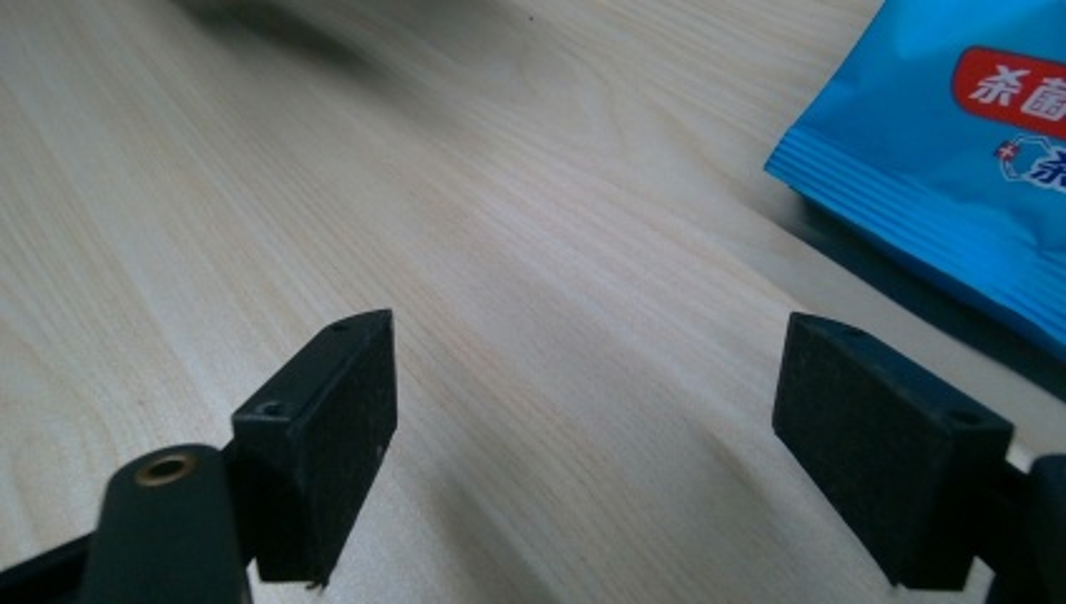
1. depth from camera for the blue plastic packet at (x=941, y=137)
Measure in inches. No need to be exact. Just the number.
4
